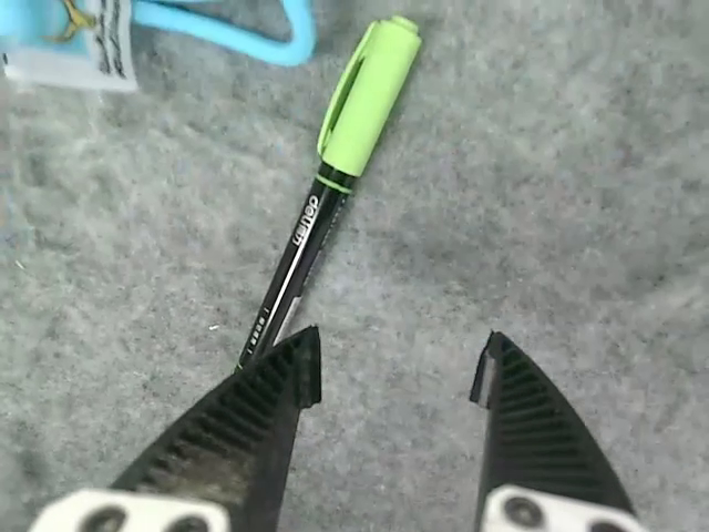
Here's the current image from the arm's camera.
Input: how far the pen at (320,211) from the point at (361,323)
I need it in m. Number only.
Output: 0.042
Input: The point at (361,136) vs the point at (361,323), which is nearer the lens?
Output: point at (361,136)
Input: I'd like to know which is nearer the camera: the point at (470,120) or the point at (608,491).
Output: point at (608,491)
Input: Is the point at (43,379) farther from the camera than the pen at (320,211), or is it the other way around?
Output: point at (43,379)
